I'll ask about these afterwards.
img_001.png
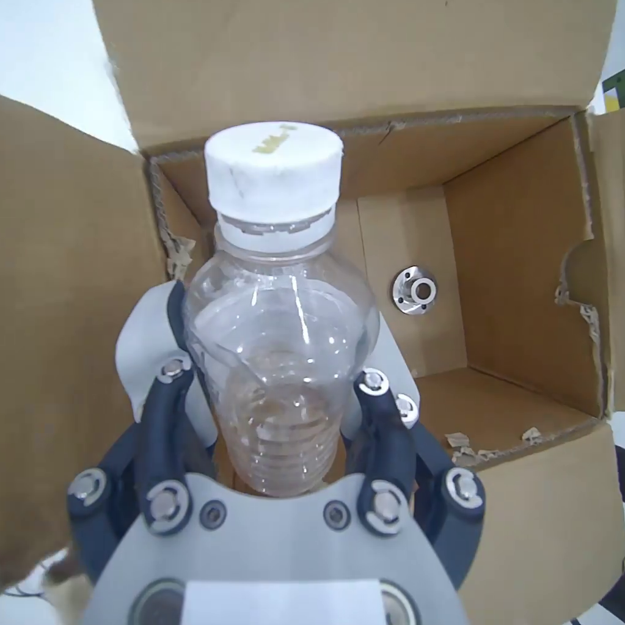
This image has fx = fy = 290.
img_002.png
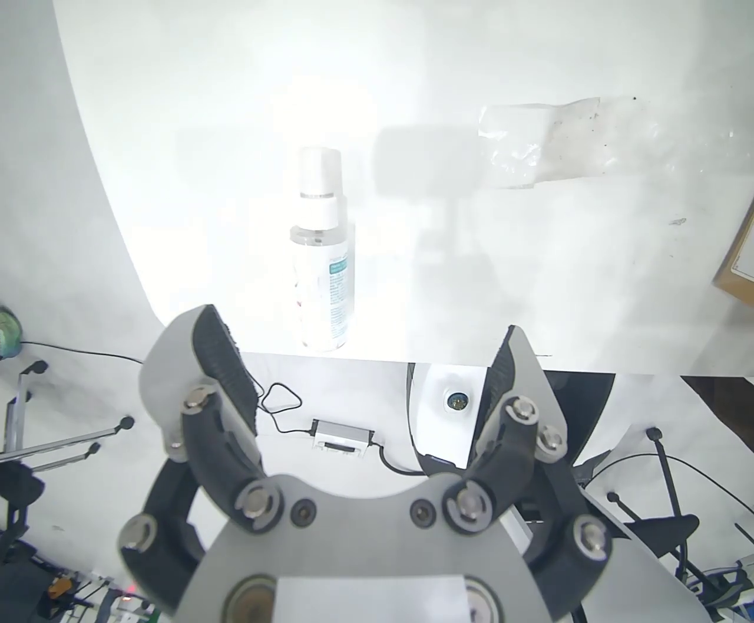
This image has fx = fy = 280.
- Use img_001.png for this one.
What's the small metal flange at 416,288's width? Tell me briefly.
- roughly 5.5 centimetres
